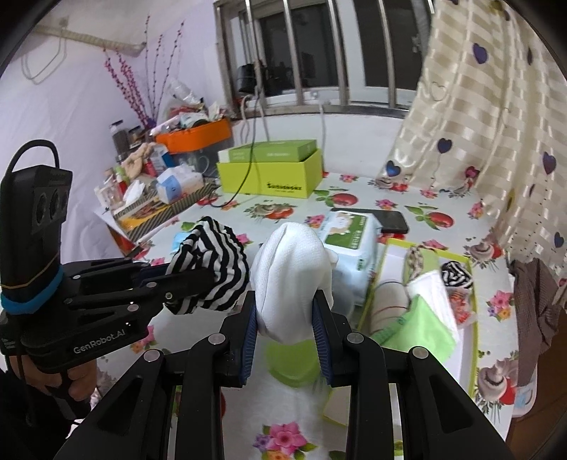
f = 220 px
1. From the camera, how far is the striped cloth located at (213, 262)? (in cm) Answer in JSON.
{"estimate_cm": 14.9}
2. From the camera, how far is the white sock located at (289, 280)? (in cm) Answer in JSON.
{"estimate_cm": 10.9}
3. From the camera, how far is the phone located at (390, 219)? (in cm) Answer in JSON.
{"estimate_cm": 40.8}
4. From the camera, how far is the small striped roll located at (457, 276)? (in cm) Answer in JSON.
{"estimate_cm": 23.9}
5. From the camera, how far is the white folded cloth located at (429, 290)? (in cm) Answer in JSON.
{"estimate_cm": 20.5}
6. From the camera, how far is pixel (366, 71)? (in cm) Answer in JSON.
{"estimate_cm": 46.8}
